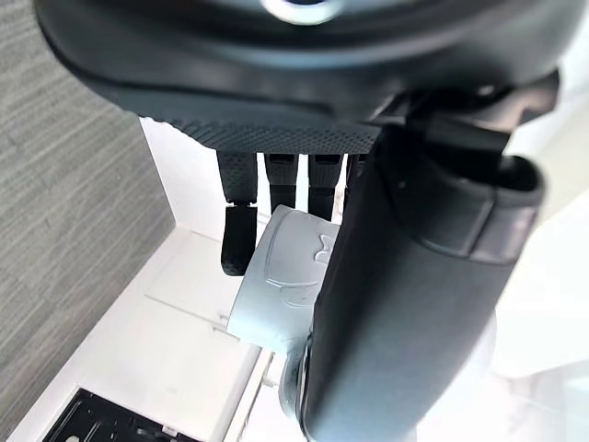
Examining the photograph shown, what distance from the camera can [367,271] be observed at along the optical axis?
5.3 cm

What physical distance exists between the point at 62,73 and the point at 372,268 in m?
1.124

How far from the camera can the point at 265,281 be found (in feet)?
0.374

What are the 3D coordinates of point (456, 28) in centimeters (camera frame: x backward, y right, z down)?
(-3.8, 2.1, -2.9)

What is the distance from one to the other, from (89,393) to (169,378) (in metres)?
0.311

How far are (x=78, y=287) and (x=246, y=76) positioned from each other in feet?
4.728

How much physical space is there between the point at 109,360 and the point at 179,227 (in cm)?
74.0

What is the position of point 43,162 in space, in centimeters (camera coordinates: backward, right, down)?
(-82.6, -79.4, -21.9)

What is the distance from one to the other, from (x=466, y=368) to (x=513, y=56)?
7.9 centimetres

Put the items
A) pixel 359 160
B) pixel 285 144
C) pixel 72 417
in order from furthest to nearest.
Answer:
pixel 72 417
pixel 359 160
pixel 285 144

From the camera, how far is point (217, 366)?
125.5cm

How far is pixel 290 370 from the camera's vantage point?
0.100m

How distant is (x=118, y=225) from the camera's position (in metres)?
1.209

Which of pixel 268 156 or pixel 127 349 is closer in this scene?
pixel 268 156

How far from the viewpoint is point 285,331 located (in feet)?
0.352

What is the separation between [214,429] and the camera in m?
1.123

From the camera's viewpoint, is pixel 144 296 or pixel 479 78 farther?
pixel 144 296

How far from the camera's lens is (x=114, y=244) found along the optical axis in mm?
1230

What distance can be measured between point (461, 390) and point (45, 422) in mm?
1604

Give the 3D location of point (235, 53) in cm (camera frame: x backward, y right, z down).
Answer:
(-4.3, -1.1, -2.8)

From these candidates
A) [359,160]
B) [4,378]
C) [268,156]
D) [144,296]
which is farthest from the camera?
[144,296]

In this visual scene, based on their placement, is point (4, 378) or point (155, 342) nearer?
point (4, 378)

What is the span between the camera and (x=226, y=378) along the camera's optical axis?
123.4 centimetres
